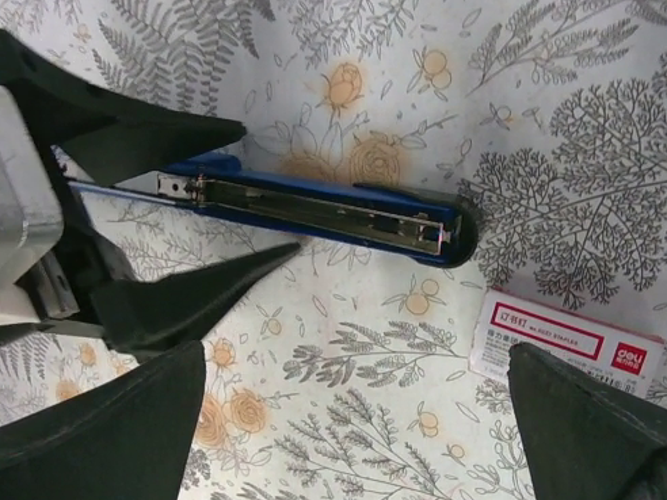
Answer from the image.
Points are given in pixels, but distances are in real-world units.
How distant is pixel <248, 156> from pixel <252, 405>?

14.8 centimetres

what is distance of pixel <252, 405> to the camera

32.0 centimetres

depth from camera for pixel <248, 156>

28.6 centimetres

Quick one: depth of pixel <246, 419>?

32.5 centimetres

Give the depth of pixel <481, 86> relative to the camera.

21.7 centimetres

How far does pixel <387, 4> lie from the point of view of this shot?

23.2 centimetres

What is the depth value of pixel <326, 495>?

30.3 centimetres

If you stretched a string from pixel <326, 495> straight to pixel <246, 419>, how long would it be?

6.7 centimetres

